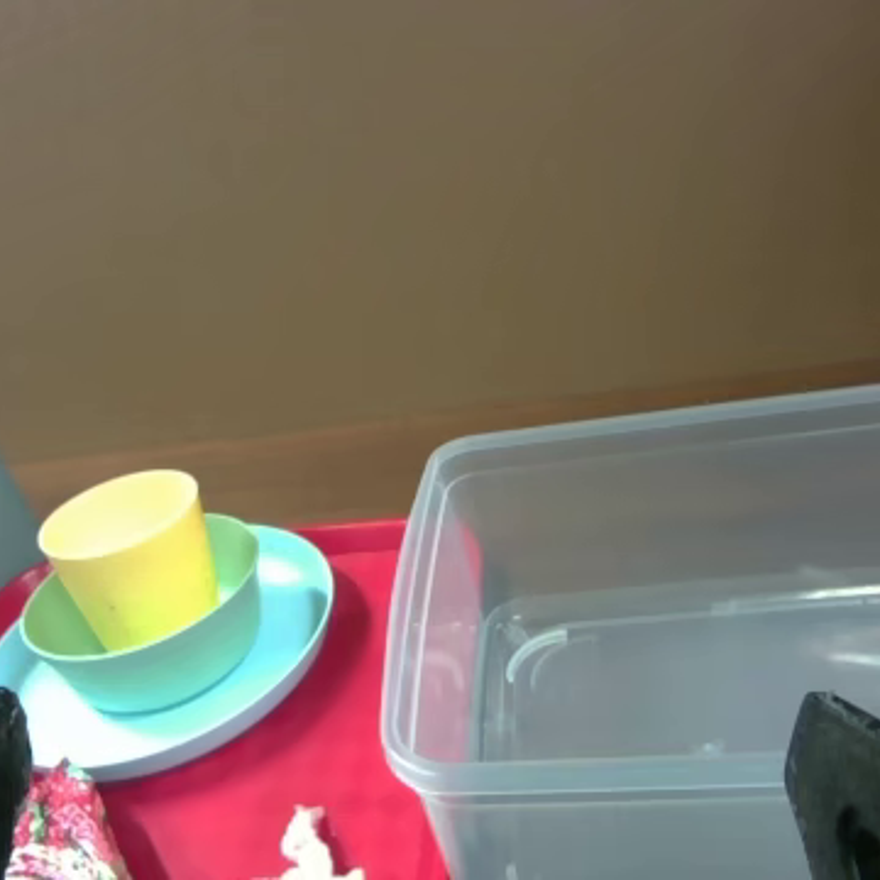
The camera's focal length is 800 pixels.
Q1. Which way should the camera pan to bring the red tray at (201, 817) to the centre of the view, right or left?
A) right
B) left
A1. B

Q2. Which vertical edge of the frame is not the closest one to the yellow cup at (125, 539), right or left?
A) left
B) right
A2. B

